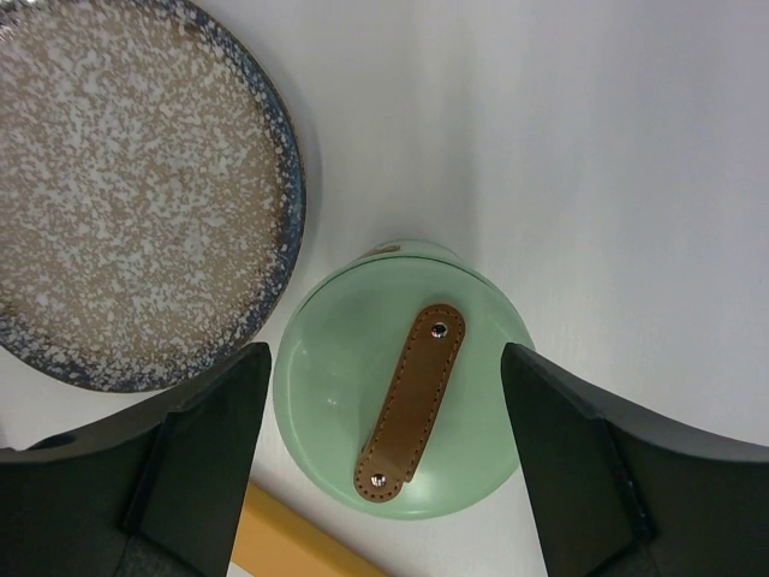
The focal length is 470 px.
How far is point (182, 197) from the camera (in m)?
0.323
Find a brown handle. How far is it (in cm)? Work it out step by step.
Pixel: (409, 403)
Endpoints: (387, 393), (437, 413)
Span in pixels = √((437 − 387)² + (413 − 393)²) = 54 px
True span ≈ 1.9 cm
Depth = focal length × true span / span in pixels = 470 × 1.9 / 54 = 16.5 cm
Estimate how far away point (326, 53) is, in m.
0.308
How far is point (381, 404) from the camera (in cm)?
17.5
